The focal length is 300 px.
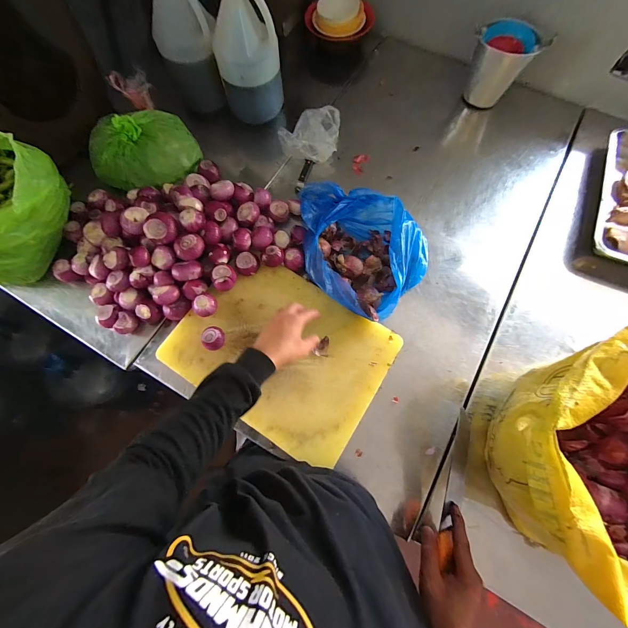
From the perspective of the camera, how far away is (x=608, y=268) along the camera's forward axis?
2.196 feet

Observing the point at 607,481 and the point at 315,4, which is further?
the point at 315,4

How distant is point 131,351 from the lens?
2.022 feet

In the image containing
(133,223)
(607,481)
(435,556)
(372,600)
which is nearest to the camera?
(372,600)

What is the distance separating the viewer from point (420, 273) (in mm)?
646

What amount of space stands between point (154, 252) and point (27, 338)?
0.805 m

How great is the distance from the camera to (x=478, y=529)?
1.755 ft

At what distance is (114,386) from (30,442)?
360mm

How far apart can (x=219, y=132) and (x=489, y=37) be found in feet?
2.363

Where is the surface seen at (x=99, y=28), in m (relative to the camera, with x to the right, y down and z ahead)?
(-0.643, -0.856, 0.901)

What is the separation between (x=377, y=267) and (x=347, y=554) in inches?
19.87

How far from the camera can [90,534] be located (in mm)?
177

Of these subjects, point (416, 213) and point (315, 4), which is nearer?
point (416, 213)

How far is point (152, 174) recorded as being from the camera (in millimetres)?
676

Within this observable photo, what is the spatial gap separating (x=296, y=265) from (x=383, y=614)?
0.536m

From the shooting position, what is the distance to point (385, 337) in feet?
1.969

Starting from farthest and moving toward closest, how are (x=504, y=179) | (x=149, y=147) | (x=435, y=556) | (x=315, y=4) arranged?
1. (x=315, y=4)
2. (x=504, y=179)
3. (x=149, y=147)
4. (x=435, y=556)

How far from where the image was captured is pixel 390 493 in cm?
53.9

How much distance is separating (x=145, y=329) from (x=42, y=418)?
88.8cm

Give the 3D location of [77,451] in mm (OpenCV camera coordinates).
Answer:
(-946, 550, 1201)

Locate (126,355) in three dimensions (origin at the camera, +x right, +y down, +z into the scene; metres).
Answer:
(-0.381, 0.085, 0.611)

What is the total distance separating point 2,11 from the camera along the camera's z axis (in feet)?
2.037
